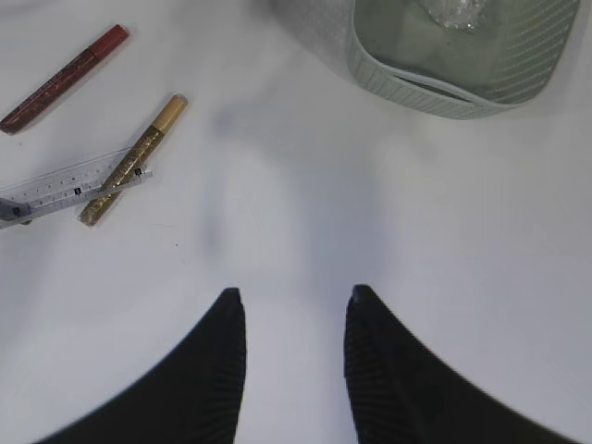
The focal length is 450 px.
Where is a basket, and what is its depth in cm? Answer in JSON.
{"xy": [443, 87], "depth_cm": 30.9}
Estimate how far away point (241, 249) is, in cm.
38.6
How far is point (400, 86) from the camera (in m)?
0.337
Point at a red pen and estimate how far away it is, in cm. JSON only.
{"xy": [66, 80], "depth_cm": 38.2}
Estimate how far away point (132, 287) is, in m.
0.380
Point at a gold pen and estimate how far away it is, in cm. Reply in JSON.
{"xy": [134, 157], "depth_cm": 37.7}
